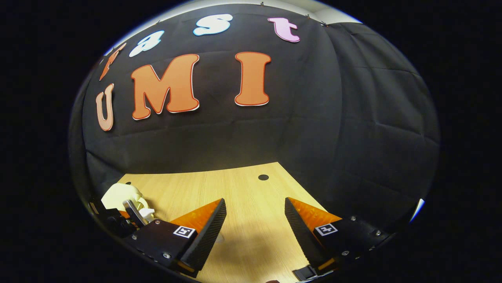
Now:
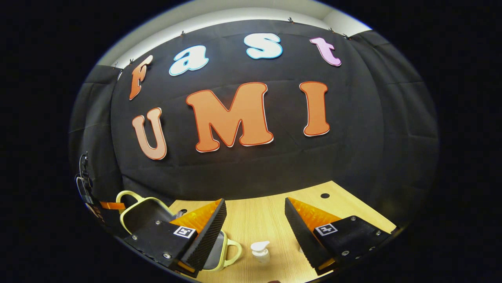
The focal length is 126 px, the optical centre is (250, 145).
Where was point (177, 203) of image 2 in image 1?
[126, 176]
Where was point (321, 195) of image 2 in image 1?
[259, 177]
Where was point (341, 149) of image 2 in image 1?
[284, 126]
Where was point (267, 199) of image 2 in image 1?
[202, 174]
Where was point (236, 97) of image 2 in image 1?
[168, 68]
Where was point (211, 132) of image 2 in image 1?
[145, 100]
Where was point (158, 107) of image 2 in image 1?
[112, 83]
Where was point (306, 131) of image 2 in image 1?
[238, 99]
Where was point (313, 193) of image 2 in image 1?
[251, 173]
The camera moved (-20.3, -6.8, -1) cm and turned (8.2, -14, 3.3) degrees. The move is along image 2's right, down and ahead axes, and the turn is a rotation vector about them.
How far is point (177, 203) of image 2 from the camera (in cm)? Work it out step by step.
In image 1: (126, 176)
Lens distortion: too large to triangulate
Estimated depth ≈ 66.6 cm
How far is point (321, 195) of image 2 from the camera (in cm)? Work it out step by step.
In image 1: (259, 177)
Lens distortion: too large to triangulate
Estimated depth ≈ 57.6 cm
